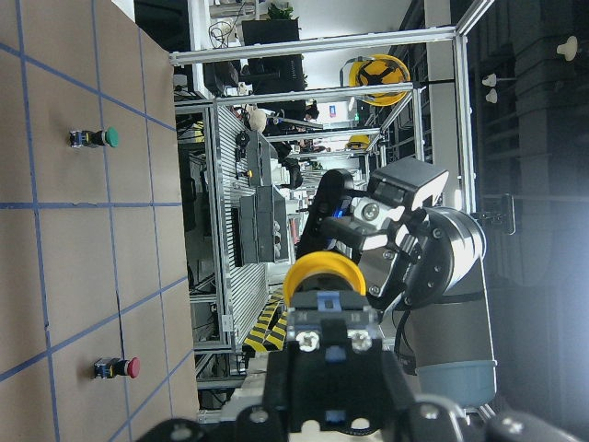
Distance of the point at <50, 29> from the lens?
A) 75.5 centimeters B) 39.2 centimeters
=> A) 75.5 centimeters
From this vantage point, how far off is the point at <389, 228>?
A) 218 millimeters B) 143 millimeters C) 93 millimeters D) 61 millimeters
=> A) 218 millimeters
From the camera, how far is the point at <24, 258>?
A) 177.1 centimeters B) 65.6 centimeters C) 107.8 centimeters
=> B) 65.6 centimeters
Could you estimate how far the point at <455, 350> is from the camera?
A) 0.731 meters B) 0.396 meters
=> B) 0.396 meters
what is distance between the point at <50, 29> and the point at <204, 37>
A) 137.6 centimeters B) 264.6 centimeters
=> A) 137.6 centimeters
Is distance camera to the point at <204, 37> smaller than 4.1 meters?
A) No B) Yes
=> B) Yes
